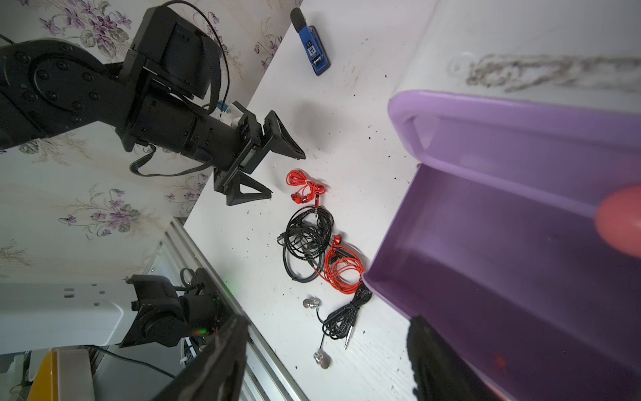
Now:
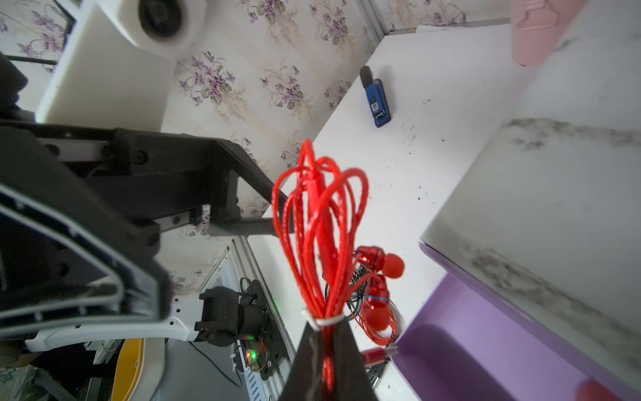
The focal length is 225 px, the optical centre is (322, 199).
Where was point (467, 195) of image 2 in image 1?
[443, 16]
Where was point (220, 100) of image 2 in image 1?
[114, 51]
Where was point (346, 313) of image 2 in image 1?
[309, 271]
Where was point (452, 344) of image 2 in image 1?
[426, 257]
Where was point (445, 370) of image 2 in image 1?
[422, 286]
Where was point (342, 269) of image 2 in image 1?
moved
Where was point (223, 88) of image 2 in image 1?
[115, 34]
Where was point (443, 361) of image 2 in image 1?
[419, 278]
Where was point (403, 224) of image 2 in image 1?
[357, 166]
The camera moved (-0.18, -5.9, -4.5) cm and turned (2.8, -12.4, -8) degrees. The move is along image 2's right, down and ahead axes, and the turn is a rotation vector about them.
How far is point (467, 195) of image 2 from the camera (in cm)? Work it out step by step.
In image 1: (443, 16)
Lens distortion: small, but non-square pixels can throw off triangulation
Estimated depth ≈ 13.3 cm
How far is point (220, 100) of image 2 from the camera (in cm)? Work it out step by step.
In image 1: (114, 51)
Lens distortion: small, but non-square pixels can throw off triangulation
Estimated depth ≈ 57.0 cm
